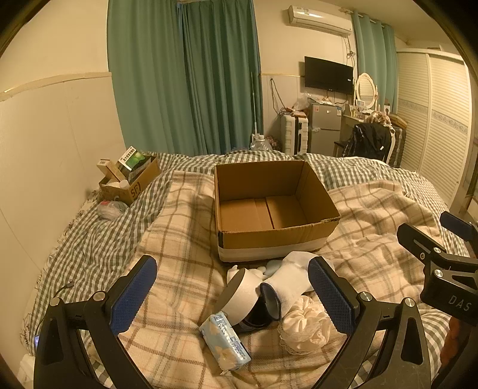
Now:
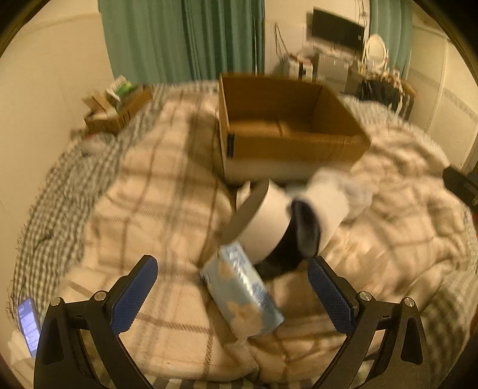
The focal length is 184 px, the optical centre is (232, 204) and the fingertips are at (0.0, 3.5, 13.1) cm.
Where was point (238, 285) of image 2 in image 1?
[221, 337]
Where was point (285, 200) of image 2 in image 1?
[258, 281]
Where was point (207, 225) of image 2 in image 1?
[205, 295]
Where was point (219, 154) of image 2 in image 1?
[215, 236]
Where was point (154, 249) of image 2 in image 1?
[167, 311]
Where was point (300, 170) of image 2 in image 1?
[278, 250]
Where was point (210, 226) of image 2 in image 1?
[208, 296]
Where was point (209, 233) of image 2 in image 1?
[207, 301]
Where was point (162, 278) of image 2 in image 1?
[173, 331]
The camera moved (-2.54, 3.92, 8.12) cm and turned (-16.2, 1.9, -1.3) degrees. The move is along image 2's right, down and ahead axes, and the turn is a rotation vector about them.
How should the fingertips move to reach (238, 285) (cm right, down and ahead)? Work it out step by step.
Match in image 1: (221, 337)
Lens distortion: too large to triangulate
Depth by eye ≈ 12.0 cm
Right of the camera ≈ 0.4 cm
Down from the camera ≈ 5.6 cm
Offset = (right, down, depth) - fingertips = (0.4, 5.6, 12.0) - (0.0, 3.5, 13.1) = (0.4, 2.1, -1.1) cm
Is that point where the fingertips would close? maybe
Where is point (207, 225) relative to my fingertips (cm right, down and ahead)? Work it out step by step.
Match in image 1: (205, 295)
Lens distortion: too large to triangulate
Depth by eye ≈ 22.3 cm
Right of the camera = (x - centre x) × depth / focal length = (207 - 232) × 22.3 / 184 = -3.0 cm
Down from the camera = (y - centre y) × depth / focal length = (225 - 204) × 22.3 / 184 = 2.5 cm
Offset = (right, down, depth) - fingertips = (-3.0, 2.5, 22.3) - (0.0, 3.5, 13.1) = (-3.0, -1.0, 9.2) cm
Is that point where the fingertips would close? no
